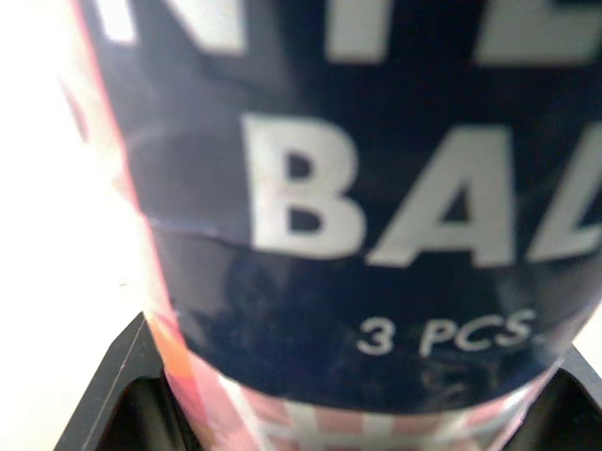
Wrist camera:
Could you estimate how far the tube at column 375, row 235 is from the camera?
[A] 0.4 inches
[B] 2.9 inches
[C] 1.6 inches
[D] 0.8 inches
[C] 1.6 inches
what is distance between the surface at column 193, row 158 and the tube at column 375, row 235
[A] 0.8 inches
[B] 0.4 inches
[A] 0.8 inches
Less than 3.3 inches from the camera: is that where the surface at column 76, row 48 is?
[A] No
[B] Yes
[B] Yes
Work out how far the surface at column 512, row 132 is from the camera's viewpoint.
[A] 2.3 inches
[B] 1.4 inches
[B] 1.4 inches
